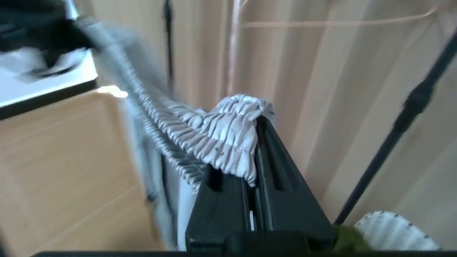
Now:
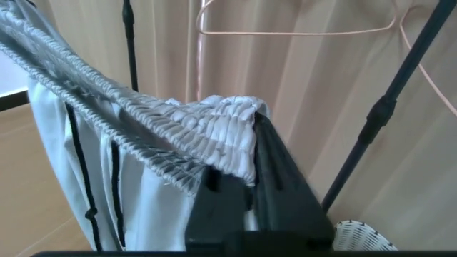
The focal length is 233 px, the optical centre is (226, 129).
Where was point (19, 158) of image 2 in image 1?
[66, 147]
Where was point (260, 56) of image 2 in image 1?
[292, 49]
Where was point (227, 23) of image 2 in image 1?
[260, 17]
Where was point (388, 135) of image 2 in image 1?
[425, 126]
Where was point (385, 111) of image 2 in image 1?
[424, 97]
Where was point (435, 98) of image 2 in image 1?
out of view
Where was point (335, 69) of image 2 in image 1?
[369, 59]
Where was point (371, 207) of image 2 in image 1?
[405, 200]
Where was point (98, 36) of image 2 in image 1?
[136, 34]
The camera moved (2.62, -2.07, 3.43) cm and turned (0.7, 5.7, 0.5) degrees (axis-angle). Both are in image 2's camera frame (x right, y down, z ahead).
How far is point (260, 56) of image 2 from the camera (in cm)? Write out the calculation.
In image 1: (292, 49)
Lens distortion: small
With the camera's turn undone = (292, 49) rotated by (-0.7, -5.7, -0.5) degrees = (267, 53)
Disparity in x = 267 − 260 = 7 px, too small to triangulate
Depth by eye ≈ 66.9 cm
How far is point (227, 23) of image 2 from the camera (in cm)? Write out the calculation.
In image 1: (260, 17)
Lens distortion: small
With the camera's turn undone = (260, 17) rotated by (-0.7, -5.7, -0.5) degrees = (236, 21)
Disparity in x = 236 − 227 = 9 px, too small to triangulate
Depth by eye ≈ 65.8 cm
